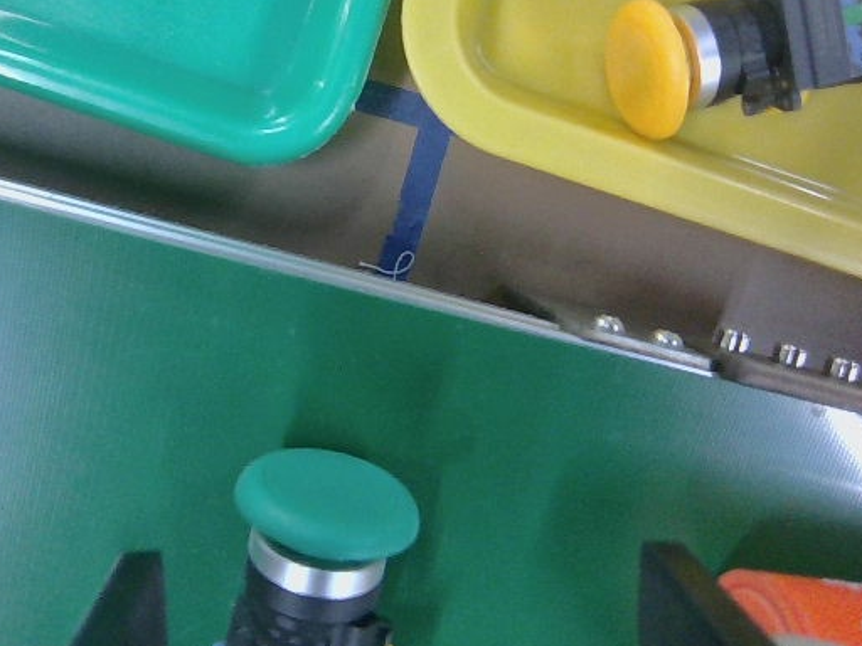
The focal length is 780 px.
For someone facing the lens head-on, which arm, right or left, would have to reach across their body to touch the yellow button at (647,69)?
right

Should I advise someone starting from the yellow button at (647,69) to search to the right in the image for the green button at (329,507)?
no

